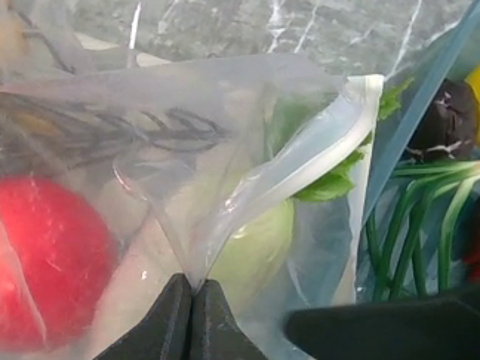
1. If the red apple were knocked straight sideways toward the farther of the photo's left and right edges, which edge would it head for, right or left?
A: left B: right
B
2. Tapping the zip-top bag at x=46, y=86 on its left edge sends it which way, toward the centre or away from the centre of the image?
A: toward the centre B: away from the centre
A
